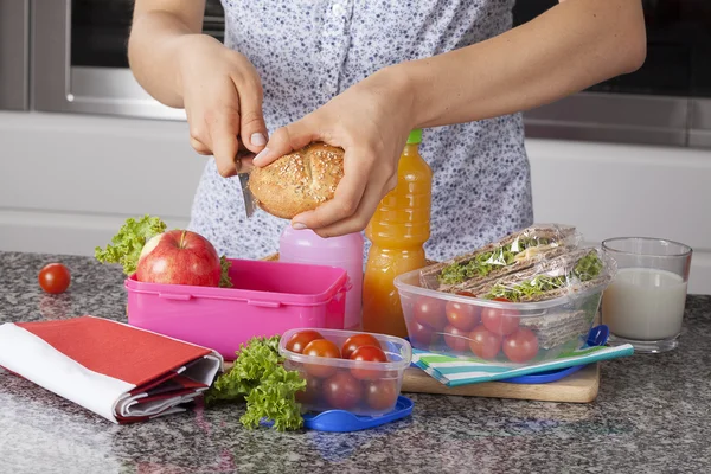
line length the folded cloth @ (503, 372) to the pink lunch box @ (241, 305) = 0.22 m
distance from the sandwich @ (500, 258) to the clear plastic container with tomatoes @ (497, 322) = 0.08 m
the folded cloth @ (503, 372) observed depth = 1.34 m
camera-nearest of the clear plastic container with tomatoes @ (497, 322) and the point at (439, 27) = The clear plastic container with tomatoes @ (497, 322)
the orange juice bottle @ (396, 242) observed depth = 1.47 m
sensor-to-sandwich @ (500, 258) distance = 1.42 m
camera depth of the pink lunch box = 1.38 m
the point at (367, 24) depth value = 1.65 m
